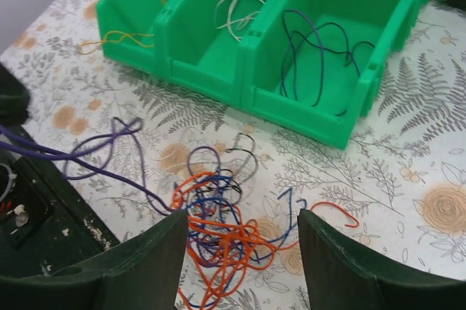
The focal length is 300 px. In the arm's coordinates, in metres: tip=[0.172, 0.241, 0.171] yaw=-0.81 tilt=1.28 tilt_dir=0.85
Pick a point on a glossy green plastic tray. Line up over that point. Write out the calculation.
Glossy green plastic tray: pixel (196, 56)
Going straight down, the gripper lands at: (290, 259)
Offset right in the image ≈ -0.106 m
Offset up in the image ≈ 0.260 m
Image right, in the arm's axes = (cos(yaw), sin(yaw)) = (cos(-0.81), sin(-0.81)) = (0.689, -0.724)
Image up, in the arm's axes = (-sin(yaw), cos(yaw)) = (0.724, 0.689)
Move = offset right × image right + offset up × image up = -0.106 × (0.689, -0.724) + 0.260 × (0.724, 0.689) = (0.115, 0.256) m
New position = tip + move = (0.172, 0.241) + (0.115, 0.256) = (0.287, 0.497) m
Distance to move = √(0.115² + 0.256²) = 0.281 m
Lined up already (within 0.02 m)? 0.281 ≥ 0.02, so no
